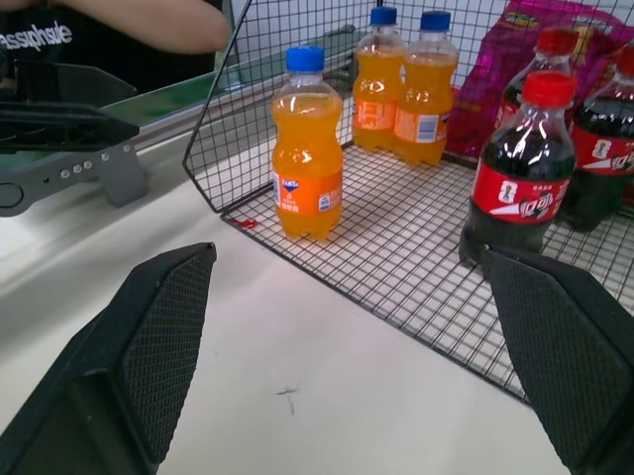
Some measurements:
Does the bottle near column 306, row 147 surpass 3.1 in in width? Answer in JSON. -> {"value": false}
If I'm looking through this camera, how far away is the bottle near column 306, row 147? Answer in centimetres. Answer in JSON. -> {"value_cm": 31.4}
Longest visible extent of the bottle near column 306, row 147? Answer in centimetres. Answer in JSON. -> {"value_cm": 15.5}
